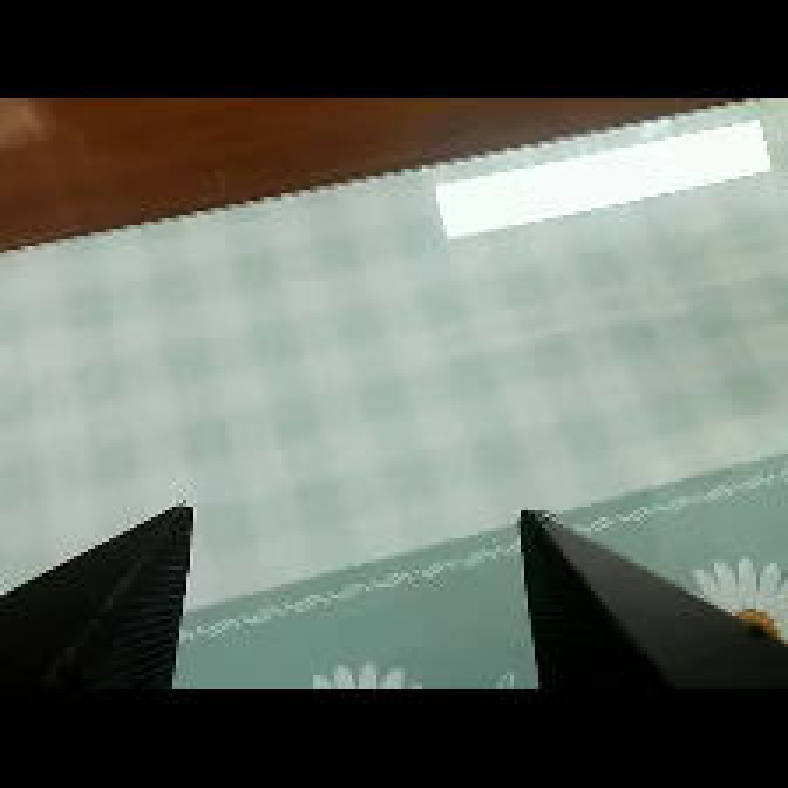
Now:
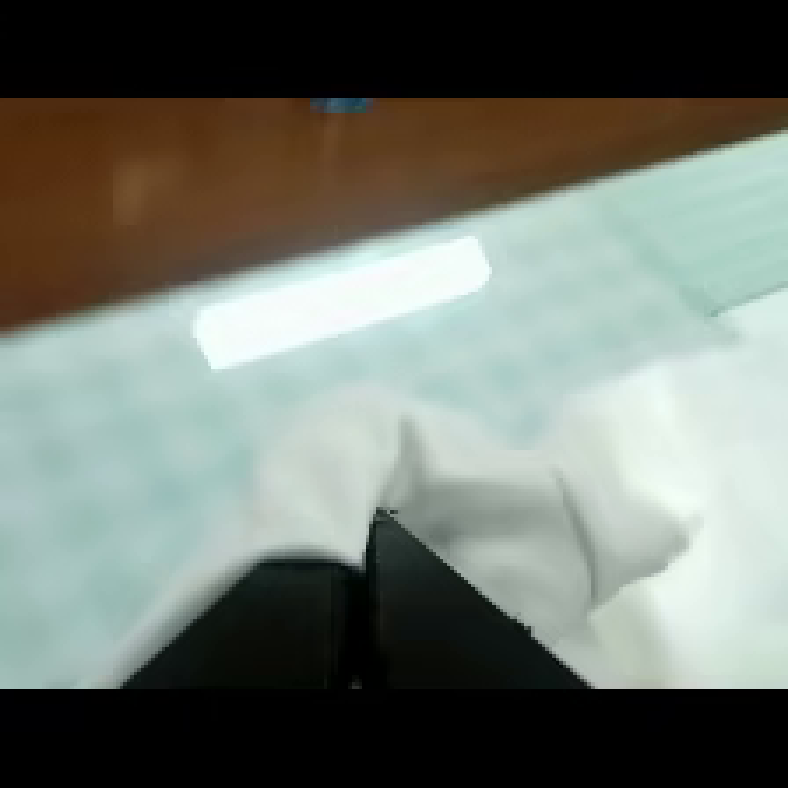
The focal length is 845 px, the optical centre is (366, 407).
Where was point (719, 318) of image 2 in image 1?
out of view
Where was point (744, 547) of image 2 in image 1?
out of view
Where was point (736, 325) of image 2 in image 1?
out of view
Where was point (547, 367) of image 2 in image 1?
out of view
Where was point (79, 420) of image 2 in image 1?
[317, 305]
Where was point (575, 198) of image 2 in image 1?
out of view
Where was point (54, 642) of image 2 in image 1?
[273, 525]
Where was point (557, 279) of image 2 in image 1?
out of view
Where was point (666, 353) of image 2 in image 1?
out of view
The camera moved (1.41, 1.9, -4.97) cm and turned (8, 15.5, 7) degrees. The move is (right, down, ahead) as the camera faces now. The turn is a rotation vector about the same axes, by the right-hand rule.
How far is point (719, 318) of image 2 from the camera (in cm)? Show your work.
In image 1: out of view, so can't triangulate
Depth ~ 104.7 cm
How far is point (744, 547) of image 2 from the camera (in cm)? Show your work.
In image 1: out of view, so can't triangulate
Depth ~ 84.7 cm
